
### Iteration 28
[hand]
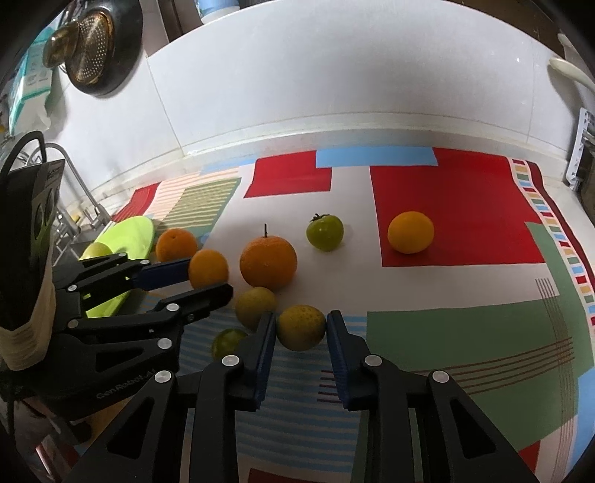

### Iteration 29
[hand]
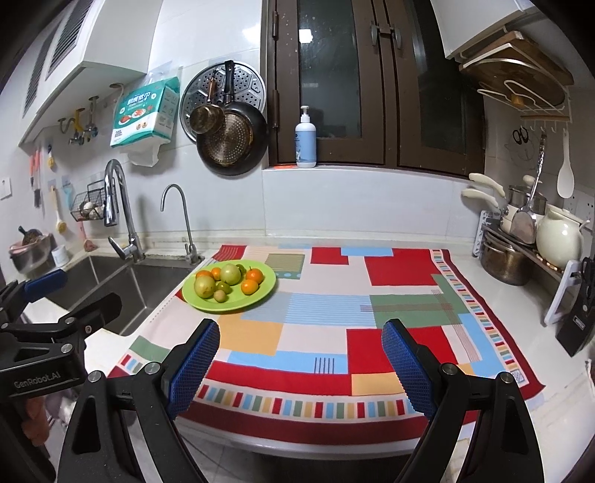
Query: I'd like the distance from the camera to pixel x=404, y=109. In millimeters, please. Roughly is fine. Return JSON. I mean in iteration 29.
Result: {"estimate_mm": 554}
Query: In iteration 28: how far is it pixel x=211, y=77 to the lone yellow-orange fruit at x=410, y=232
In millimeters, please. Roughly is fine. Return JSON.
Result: {"estimate_mm": 321}
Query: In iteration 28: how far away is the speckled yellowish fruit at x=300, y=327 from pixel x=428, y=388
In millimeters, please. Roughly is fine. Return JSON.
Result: {"estimate_mm": 71}
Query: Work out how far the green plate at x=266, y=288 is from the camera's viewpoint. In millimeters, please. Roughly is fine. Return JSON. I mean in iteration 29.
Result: {"estimate_mm": 478}
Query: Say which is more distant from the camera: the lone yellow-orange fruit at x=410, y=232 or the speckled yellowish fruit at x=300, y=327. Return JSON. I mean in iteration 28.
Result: {"estimate": "lone yellow-orange fruit"}
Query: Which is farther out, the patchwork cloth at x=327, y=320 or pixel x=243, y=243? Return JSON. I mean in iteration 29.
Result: {"estimate": "pixel x=243, y=243"}
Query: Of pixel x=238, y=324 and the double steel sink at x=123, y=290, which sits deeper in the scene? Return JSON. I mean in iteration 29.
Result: {"estimate": "double steel sink at x=123, y=290"}
